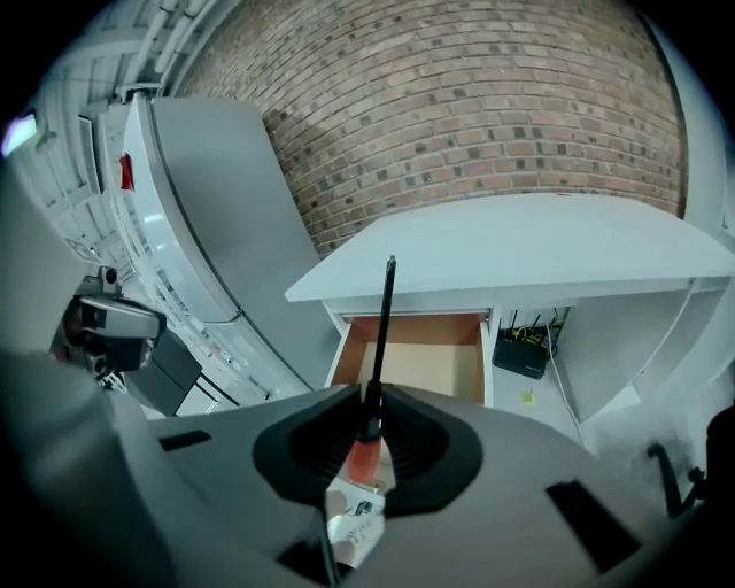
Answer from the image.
(1) From the camera, how far is the open wooden drawer seen at (427,357)? Roughly is fine.
Solution: around 380 millimetres
(2) Between pixel (498,373) and the open wooden drawer seen at (427,357), how far is it? Roughly is fine.
Solution: around 665 millimetres
(3) So how far is the screwdriver seen at (368,443) from pixel (244,339)? Roughly is fine.
Solution: around 593 millimetres
(4) Is the screwdriver seen at (368,443) more remote from the camera than pixel (364,339)? Write 1 for yes and 0 for no.
Solution: 0
(5) Find the depth of pixel (244,339). Roughly is fine.
Solution: around 513 millimetres
(6) Distance to pixel (425,221) exceeds distance to pixel (308,286) by how much? Roughly is fine.
Solution: around 153 millimetres
(7) Is pixel (498,373) farther from the camera than pixel (242,371)? Write 1 for yes and 0 for no.
Solution: 0
